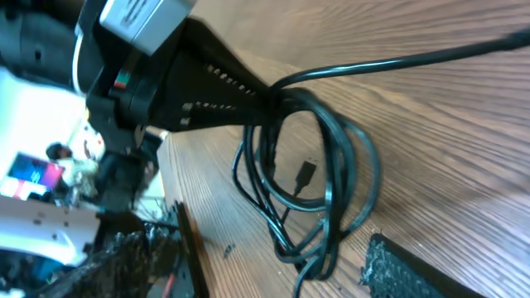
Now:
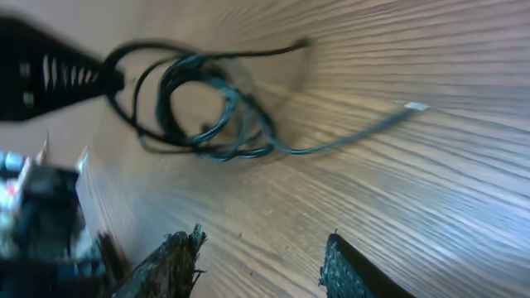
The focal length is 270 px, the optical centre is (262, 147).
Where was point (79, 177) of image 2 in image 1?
[162, 144]
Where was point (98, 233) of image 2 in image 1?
[175, 201]
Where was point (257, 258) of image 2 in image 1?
[346, 272]
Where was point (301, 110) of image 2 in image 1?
[426, 128]
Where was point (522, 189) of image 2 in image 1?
out of view
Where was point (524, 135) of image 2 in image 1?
out of view
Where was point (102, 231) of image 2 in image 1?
[178, 199]
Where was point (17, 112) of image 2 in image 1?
moved
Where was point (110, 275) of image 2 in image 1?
[185, 242]
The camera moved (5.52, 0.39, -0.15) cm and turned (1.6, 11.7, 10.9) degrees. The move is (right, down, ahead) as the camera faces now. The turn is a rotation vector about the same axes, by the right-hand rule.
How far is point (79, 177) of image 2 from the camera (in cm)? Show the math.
Same point in image 1: (162, 144)
Lens distortion: small
Without the rotation = (162, 144) rotated by (-1.6, -11.7, -10.9) degrees = (96, 178)
Parallax in x = 96 - 79 = 17 px
Pixels from centre = 96 - 262 = -166 px
Depth = (focal length * move right - pixels from centre * move ahead) / parallax = (270 * 5.52 - (-166) * (-0.15)) / 17 = (1490.4 - 24.9) / 17 = 1465.5 / 17 = 86.2 cm
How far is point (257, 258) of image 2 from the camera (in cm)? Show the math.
Same point in image 1: (346, 272)
Lens distortion: small
Without the rotation = (346, 272) rotated by (-1.6, -11.7, -10.9) degrees = (311, 262)
Parallax in x = 311 - 257 = 54 px
Pixels from centre = 311 - 262 = 49 px
Depth = (focal length * move right - pixels from centre * move ahead) / parallax = (270 * 5.52 - 49 * (-0.15)) / 54 = (1490.4 - (-7.35)) / 54 = 1497.75 / 54 = 27.7 cm
